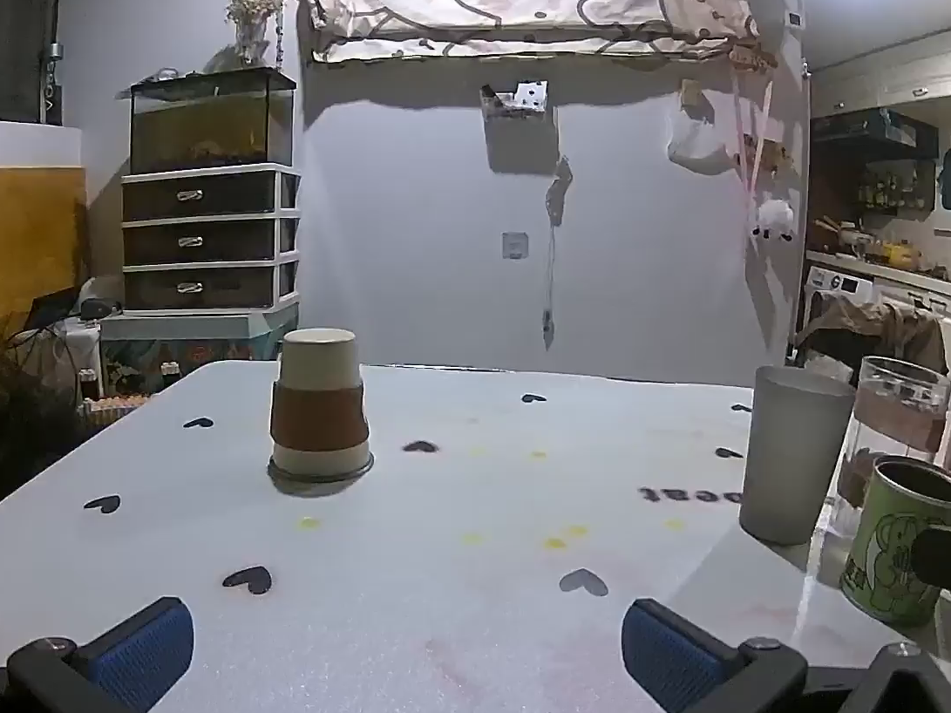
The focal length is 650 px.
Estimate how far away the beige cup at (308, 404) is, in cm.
48.6
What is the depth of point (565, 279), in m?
1.292
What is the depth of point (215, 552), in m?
0.378
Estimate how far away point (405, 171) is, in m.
1.249
